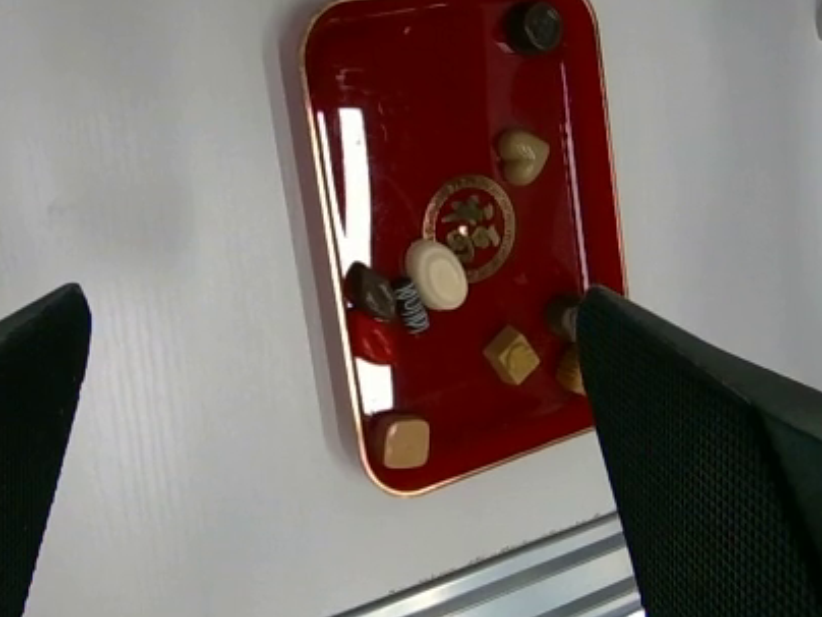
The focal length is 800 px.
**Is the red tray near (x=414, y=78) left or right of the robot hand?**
right

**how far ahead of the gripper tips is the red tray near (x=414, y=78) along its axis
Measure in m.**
0.220

